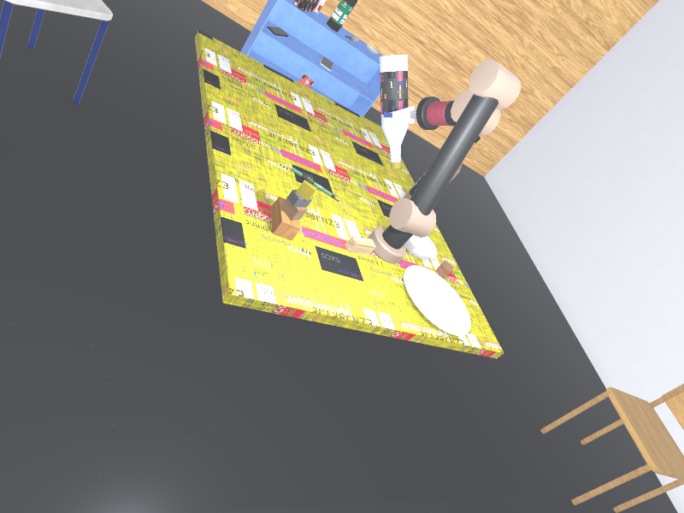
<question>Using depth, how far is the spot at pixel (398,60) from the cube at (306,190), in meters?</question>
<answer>0.53</answer>
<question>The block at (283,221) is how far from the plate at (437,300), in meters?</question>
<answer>0.48</answer>
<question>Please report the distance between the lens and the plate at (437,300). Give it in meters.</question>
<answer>1.26</answer>
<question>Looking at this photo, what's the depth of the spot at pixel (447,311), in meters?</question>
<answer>1.26</answer>
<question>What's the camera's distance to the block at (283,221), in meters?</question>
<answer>1.02</answer>
